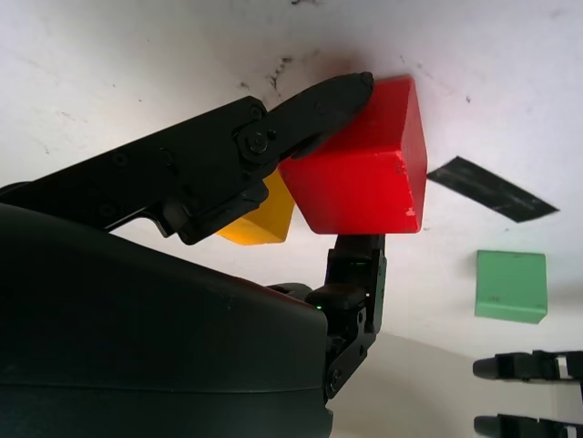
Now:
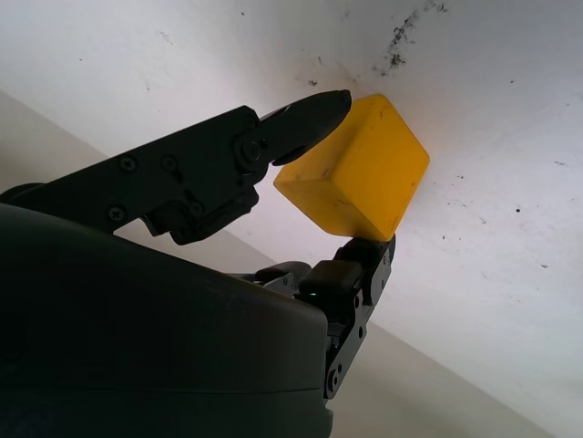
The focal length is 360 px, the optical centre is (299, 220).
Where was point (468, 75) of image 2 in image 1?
hidden
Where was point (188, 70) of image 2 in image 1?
[95, 137]
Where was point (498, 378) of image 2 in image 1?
[406, 321]
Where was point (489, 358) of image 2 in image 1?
[394, 307]
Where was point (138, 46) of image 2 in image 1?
[41, 121]
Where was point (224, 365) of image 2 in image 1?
on the gripper
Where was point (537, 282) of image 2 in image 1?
[398, 241]
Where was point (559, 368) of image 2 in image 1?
[437, 297]
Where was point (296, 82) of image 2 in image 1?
hidden
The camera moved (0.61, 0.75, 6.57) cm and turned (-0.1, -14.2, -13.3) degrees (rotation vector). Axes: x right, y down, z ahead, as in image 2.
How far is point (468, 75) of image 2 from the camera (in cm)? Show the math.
Match in image 1: hidden, so can't triangulate
Estimated depth ~ 12.4 cm
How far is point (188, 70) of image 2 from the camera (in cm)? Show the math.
Match in image 1: (95, 137)
Lens distortion: small
Without the rotation = (95, 137) rotated by (0.1, 14.2, 13.3) degrees = (221, 113)
Disparity in y = 113 - 70 = 43 px
Pixels from centre = 113 - 220 = -107 px
Depth = (focal length * move down - pixels from centre * move ahead) / disparity = (360 * 0.75 - (-107) * 6.57) / 43 = (270 - (-702.99)) / 43 = 972.99 / 43 = 22.6 cm
